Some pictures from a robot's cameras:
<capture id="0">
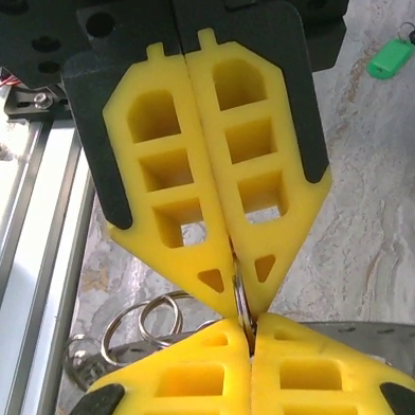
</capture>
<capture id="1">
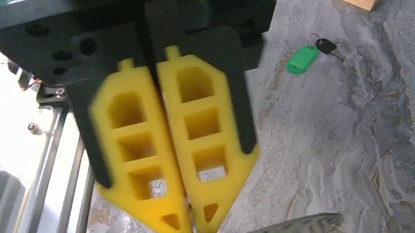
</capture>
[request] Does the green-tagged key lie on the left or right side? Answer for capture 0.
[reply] Right.
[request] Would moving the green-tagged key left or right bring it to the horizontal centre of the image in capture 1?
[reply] Left.
